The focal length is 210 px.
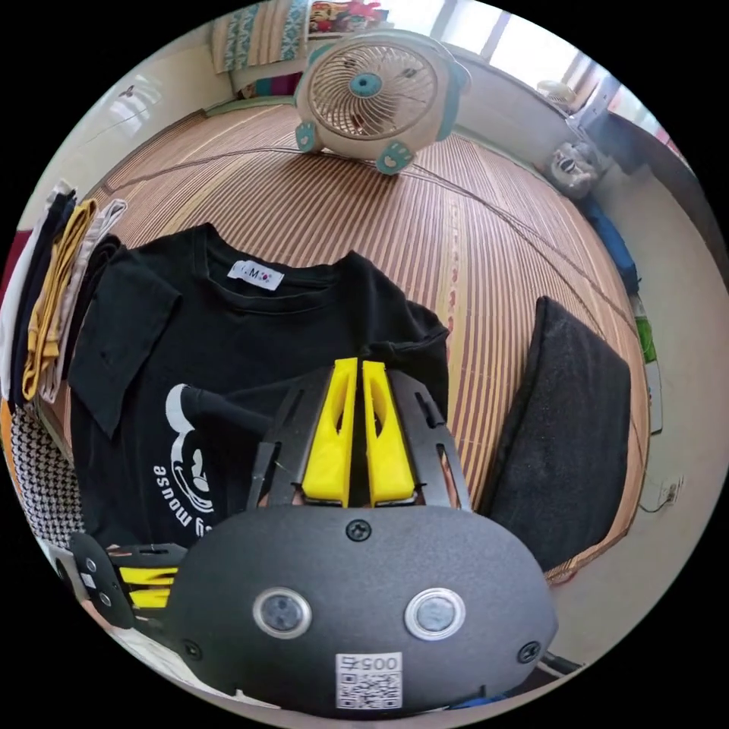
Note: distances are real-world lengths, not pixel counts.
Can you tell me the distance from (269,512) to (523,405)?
24.9 cm

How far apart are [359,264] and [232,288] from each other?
0.500 feet

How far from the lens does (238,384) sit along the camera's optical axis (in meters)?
0.199

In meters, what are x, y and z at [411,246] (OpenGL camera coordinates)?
(0.064, 0.176, -0.271)

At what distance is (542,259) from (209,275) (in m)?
0.602

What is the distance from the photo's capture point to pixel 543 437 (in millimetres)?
187

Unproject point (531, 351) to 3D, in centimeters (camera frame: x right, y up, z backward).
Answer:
(19.8, 2.2, -21.0)

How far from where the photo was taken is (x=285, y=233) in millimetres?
249

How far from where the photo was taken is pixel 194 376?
192 mm

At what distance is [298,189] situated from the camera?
27.5 centimetres

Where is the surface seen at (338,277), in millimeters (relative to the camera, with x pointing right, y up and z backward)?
(-33, 107, -233)

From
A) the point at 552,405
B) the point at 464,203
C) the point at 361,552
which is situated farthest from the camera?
the point at 464,203

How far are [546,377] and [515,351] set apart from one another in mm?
71

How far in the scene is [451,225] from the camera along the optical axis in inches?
11.84

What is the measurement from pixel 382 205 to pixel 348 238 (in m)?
0.106

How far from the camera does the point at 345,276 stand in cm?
22.9

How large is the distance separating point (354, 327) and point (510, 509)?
25.2 centimetres

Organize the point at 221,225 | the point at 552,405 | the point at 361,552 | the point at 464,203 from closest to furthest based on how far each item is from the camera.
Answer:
the point at 361,552, the point at 552,405, the point at 221,225, the point at 464,203

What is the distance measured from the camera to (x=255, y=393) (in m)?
0.198

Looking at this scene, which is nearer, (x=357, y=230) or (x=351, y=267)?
(x=351, y=267)

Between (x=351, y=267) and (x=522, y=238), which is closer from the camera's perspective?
(x=351, y=267)

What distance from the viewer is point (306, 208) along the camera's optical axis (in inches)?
10.47

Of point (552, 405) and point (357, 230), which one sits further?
point (357, 230)
